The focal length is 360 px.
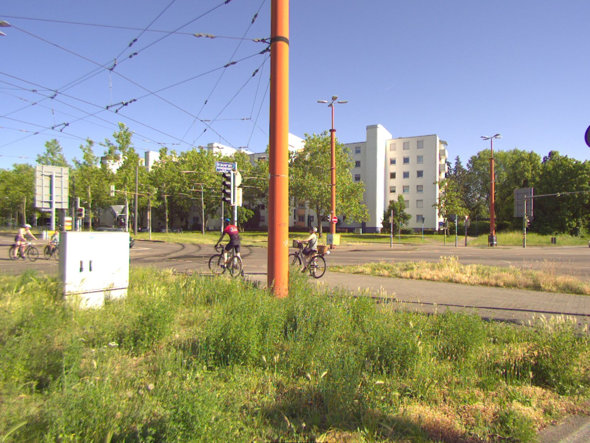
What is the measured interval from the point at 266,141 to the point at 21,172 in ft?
231

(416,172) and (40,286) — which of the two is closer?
(40,286)

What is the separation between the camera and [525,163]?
74.3 metres

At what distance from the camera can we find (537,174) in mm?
62278

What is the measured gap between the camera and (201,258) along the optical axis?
18.6 metres

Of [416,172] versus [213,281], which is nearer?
[213,281]

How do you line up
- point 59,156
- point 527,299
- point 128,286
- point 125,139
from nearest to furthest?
point 527,299 < point 128,286 < point 125,139 < point 59,156

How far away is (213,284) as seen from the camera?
25.2ft

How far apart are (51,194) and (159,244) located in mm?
9139

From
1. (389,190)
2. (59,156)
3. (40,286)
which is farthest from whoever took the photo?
(389,190)

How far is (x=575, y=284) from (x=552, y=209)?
2385 inches

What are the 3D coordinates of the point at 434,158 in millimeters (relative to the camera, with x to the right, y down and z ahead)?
(26719, -11623, 69359)

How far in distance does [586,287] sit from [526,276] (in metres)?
1.36

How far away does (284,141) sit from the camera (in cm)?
774

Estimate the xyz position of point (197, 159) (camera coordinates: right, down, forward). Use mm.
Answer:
(-14936, -9118, 55578)

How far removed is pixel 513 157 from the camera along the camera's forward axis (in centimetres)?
7855

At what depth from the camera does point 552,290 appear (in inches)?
356

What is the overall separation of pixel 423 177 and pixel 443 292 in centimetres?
6597

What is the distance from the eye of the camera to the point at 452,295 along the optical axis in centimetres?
810

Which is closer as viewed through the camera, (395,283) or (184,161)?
(395,283)

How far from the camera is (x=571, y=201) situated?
55.1 metres

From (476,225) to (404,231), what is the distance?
45.0 feet

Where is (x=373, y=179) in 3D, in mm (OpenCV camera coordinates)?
(15230, -7769, 70538)
